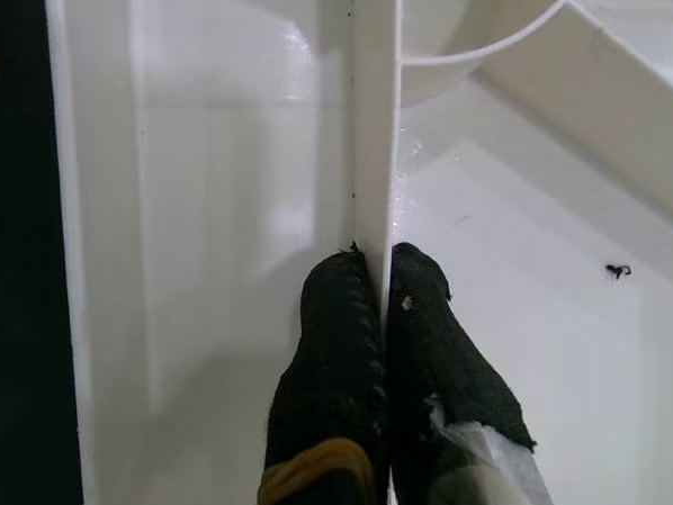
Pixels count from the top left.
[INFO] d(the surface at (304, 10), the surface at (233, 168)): 45 mm
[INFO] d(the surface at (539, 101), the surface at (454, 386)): 108 mm
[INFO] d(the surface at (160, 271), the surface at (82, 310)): 33 mm
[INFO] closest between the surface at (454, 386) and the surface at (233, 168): the surface at (454, 386)
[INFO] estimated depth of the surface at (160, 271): 113 mm
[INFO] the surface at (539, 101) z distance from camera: 137 mm
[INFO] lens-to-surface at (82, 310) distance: 81 mm
